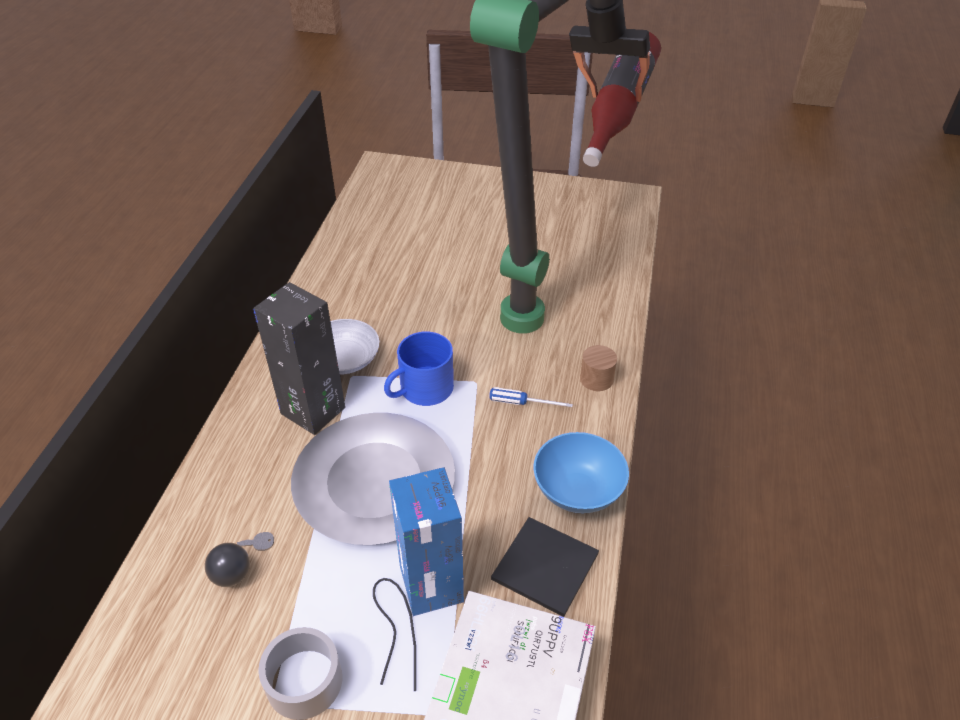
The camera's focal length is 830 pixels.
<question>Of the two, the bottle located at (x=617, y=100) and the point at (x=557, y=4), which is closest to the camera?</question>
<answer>The point at (x=557, y=4) is nearer.</answer>
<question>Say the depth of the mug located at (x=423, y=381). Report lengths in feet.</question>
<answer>I'd estimate 4.2 ft.</answer>
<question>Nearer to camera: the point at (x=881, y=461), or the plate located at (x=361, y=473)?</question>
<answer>It's the plate located at (x=361, y=473).</answer>
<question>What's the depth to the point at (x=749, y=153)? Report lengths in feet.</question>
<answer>The camera is 10.7 ft from the point at (x=749, y=153).</answer>
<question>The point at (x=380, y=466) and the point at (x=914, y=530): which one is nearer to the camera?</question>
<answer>The point at (x=380, y=466), I think.</answer>
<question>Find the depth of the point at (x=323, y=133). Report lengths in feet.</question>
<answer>Somewhere near 6.0 ft.</answer>
